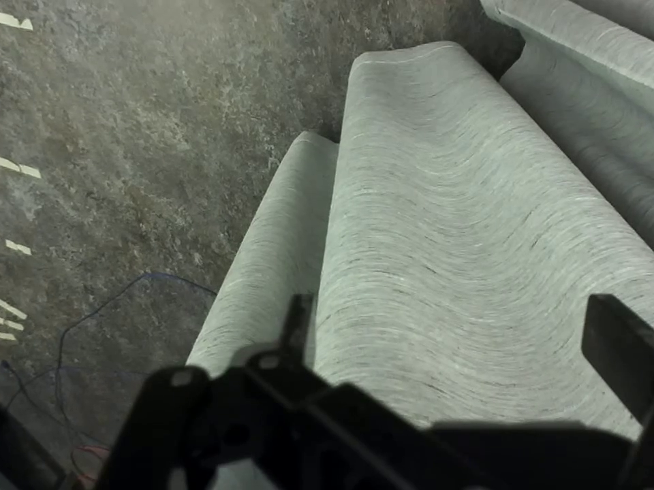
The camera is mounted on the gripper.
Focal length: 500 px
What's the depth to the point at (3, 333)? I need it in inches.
Maybe 72.4 inches.
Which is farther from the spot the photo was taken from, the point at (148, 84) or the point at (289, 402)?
The point at (148, 84) is deeper.
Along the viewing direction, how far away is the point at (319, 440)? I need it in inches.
I'd say 3.6 inches.
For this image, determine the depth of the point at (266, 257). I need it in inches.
Its depth is about 25.1 inches.
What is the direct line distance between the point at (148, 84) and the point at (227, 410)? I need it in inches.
Around 54.5 inches.
